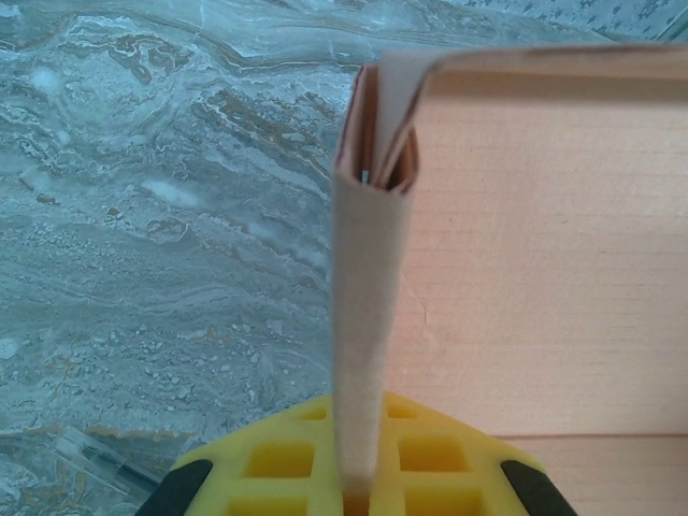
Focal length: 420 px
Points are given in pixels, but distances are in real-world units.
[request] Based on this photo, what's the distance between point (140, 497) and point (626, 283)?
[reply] 8.0 inches
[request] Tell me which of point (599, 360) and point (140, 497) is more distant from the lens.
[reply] Point (140, 497)
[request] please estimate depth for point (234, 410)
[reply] 8.3 inches
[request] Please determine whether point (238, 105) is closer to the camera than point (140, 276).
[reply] No
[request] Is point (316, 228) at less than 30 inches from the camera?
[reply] Yes
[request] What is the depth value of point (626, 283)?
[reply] 3.7 inches
